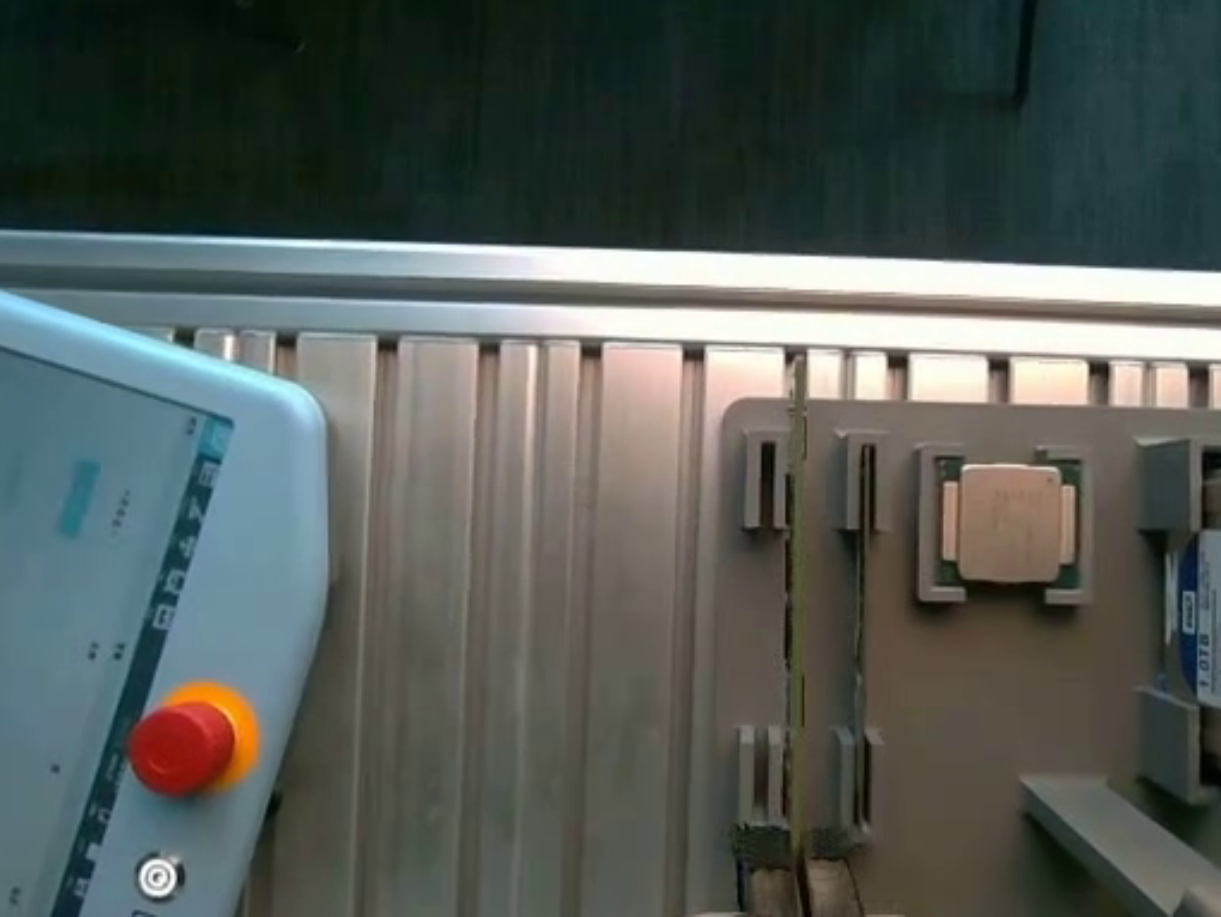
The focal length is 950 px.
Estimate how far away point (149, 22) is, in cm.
121.5
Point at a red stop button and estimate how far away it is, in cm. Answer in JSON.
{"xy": [185, 741], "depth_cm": 30.0}
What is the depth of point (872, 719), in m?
0.355
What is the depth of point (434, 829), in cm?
35.8
